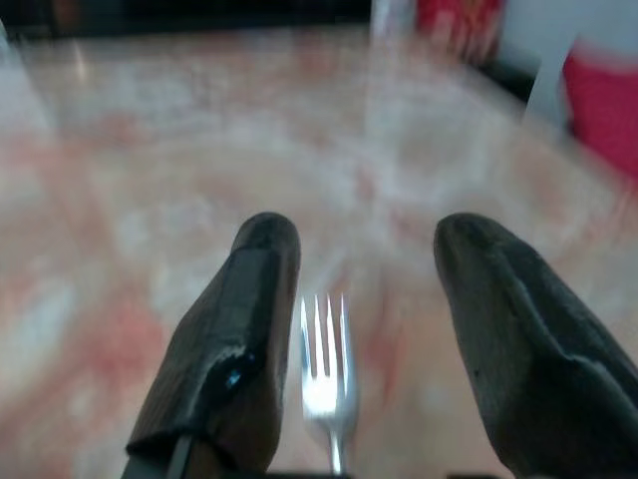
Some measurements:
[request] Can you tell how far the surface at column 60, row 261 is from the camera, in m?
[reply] 0.24 m
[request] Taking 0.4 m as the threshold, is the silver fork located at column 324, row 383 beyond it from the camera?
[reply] no
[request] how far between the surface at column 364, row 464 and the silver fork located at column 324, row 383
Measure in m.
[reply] 0.03 m
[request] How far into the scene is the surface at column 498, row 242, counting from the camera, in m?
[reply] 0.08 m
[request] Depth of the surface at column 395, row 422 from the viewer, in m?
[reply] 0.16 m
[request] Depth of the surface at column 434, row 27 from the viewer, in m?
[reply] 0.88 m
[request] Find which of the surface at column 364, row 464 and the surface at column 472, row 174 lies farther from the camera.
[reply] the surface at column 472, row 174
